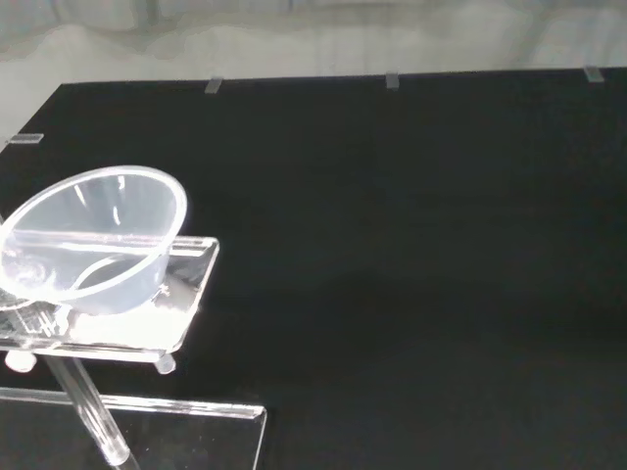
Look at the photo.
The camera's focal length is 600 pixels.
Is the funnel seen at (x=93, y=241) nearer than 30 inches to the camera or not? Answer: yes
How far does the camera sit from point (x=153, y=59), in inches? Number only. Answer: 44.8
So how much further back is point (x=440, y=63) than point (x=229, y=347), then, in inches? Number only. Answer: 25.2
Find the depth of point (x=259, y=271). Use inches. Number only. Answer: 22.6
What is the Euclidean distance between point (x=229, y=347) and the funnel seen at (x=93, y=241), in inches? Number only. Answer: 8.4
